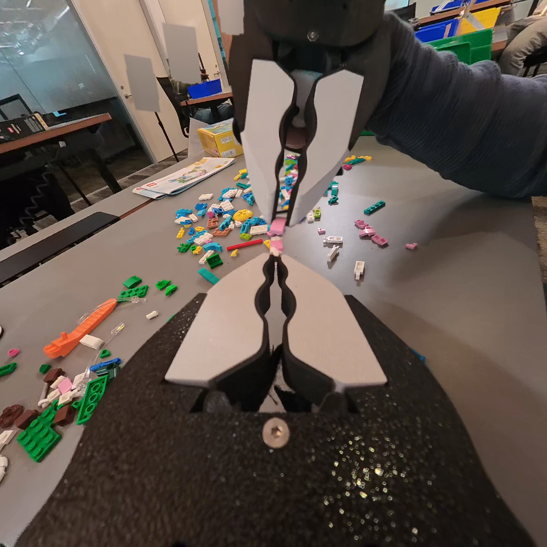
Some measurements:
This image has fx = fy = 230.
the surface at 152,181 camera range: 0.550 m
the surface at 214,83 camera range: 2.247 m
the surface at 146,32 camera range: 3.268 m
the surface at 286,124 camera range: 0.143 m
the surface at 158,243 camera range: 0.348 m
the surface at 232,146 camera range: 0.596 m
